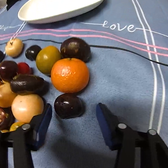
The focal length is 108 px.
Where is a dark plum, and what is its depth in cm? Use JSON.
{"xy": [68, 106], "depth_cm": 11.1}
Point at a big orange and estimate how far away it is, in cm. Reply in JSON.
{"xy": [70, 74], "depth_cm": 11.3}
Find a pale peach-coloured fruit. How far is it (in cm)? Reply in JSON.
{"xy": [27, 107], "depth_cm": 11.5}
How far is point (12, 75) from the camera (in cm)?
13.0
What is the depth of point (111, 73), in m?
0.14
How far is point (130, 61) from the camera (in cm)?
13.8
